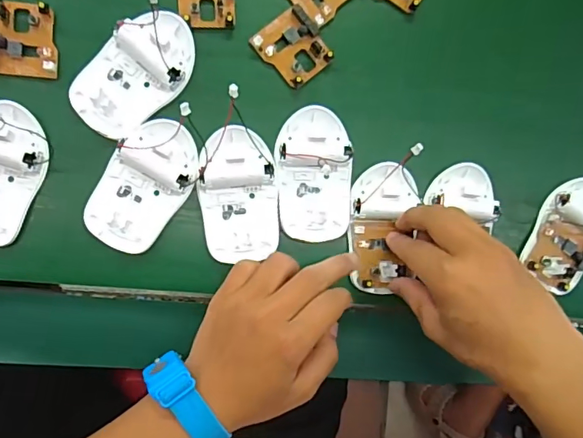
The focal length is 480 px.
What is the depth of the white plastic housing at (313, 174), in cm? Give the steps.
Edges: (313, 105), (313, 243)
Actual size ≈ 10.2 cm
Apparent size = 243 − 105 = 138 px
Depth = focal length × actual size ÷ apparent size = 480 × 10.2 ÷ 138 = 35.5 cm
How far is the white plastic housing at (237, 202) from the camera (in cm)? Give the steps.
Edges: (228, 124), (245, 259)
Actual size ≈ 9.9 cm
Apparent size = √((245 − 228)² + (259 − 124)²) = 136 px
Depth = focal length × actual size ÷ apparent size = 480 × 9.9 ÷ 136 = 34.9 cm
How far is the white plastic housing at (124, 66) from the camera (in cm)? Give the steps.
Edges: (181, 17), (91, 129)
Actual size ≈ 10.2 cm
Apparent size = √((181 − 91)² + (129 − 17)²) = 144 px
Depth = focal length × actual size ÷ apparent size = 480 × 10.2 ÷ 144 = 34.0 cm
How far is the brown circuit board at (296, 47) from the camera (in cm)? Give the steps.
Edges: (271, 21), (316, 76)
Actual size ≈ 5.3 cm
Apparent size = √((316 − 271)² + (76 − 21)²) = 71 px
Depth = focal length × actual size ÷ apparent size = 480 × 5.3 ÷ 71 = 35.8 cm
